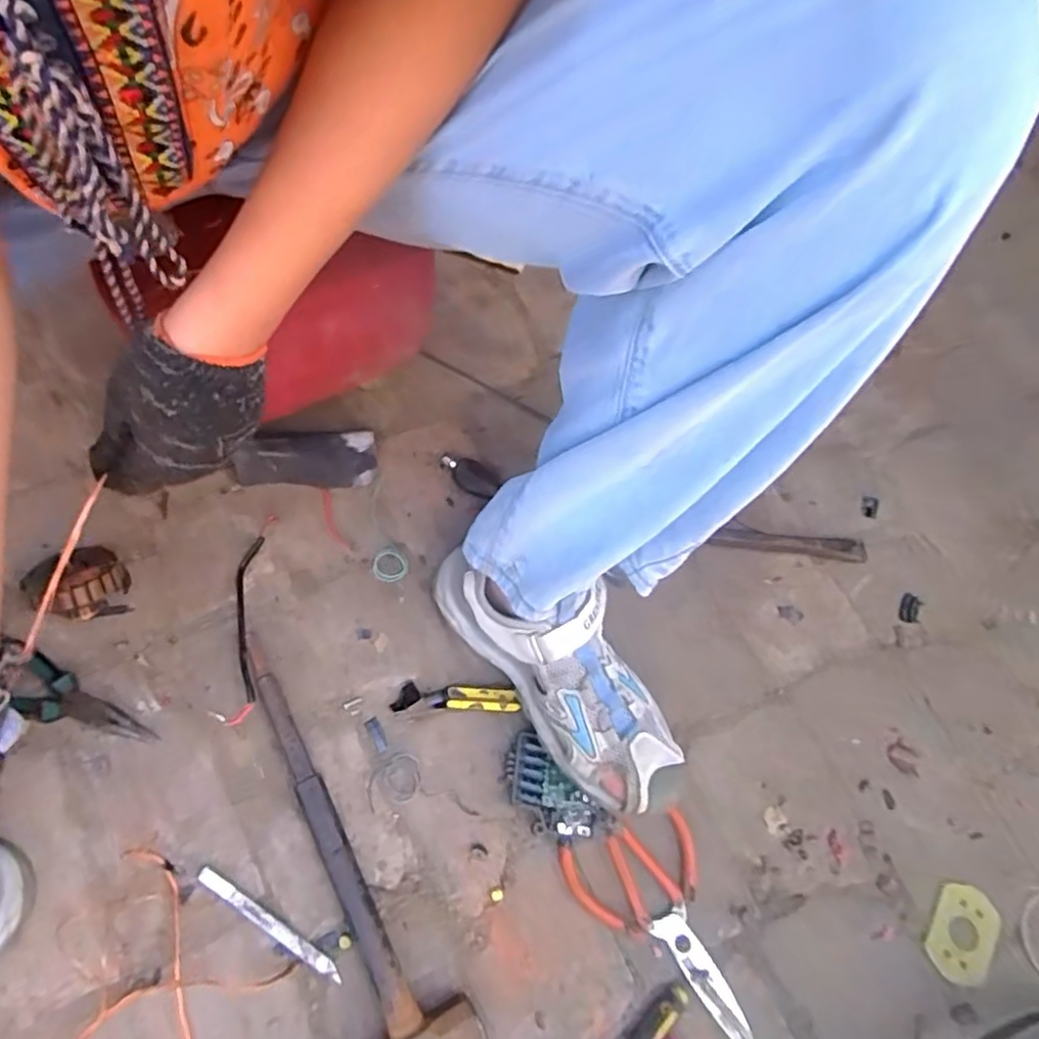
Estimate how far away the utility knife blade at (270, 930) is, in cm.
53.2
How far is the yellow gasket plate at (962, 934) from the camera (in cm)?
54.6
